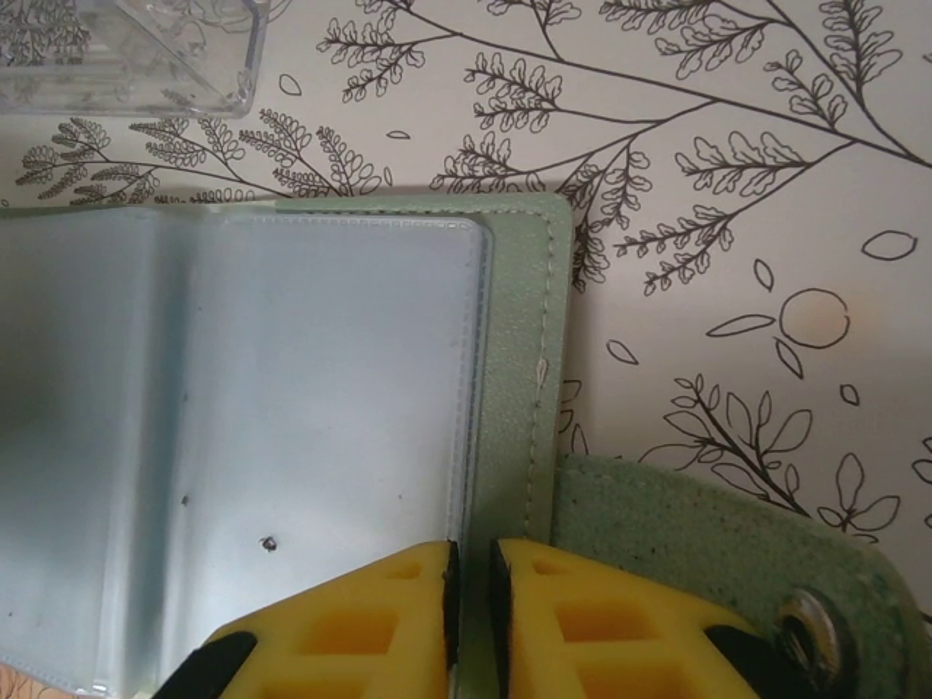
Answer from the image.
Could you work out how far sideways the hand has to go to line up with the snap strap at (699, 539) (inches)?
1.3 inches to the right
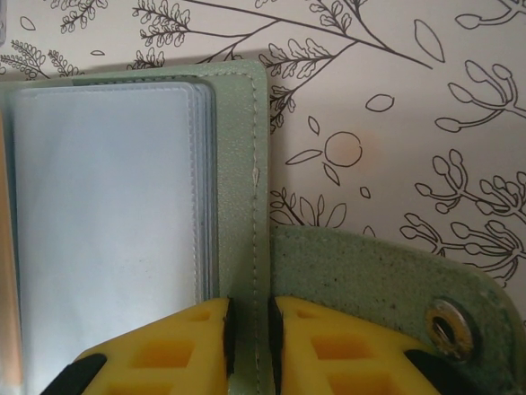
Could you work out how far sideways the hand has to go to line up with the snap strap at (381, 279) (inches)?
1.1 inches to the right
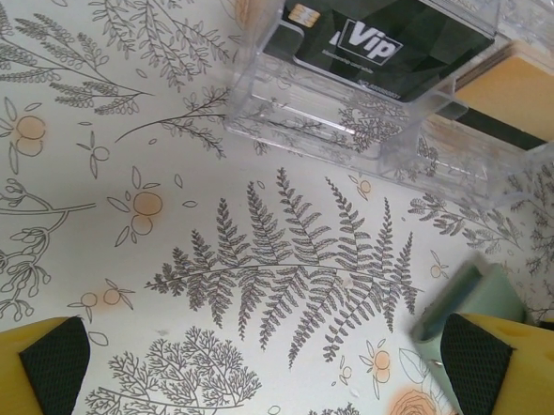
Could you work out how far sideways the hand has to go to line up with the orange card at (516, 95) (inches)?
5.2 inches to the right
